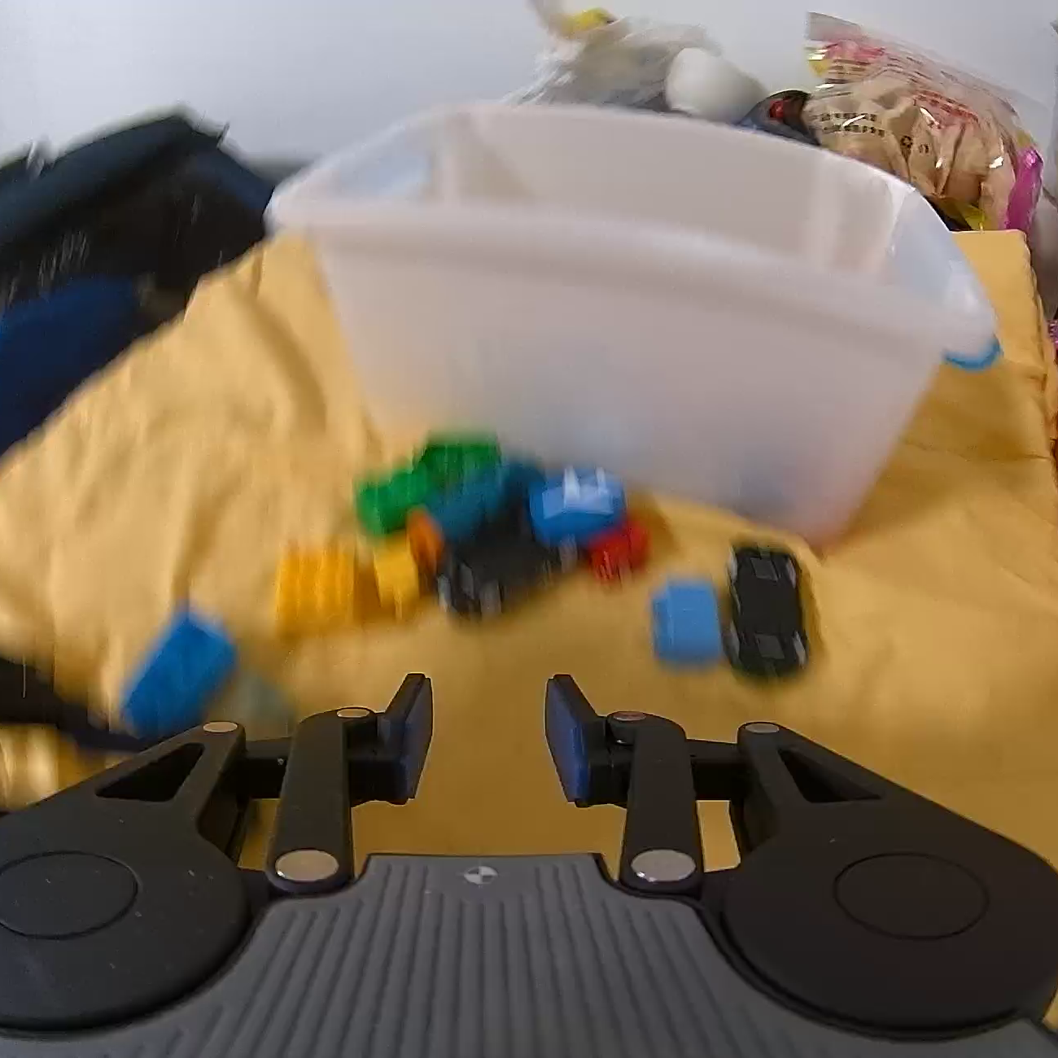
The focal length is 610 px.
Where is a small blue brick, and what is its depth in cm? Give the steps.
Position in the image: (688, 623)
Edges: (684, 580), (689, 667)
Span in the image = √((689 - 684)² + (667 - 580)²) = 87 px
Actual span ≈ 3.2 cm
Depth = focal length × actual span / span in the image = 610 × 3.2 / 87 = 22.4 cm
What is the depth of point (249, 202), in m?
0.658
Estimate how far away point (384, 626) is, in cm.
23.0
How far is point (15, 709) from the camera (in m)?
0.137
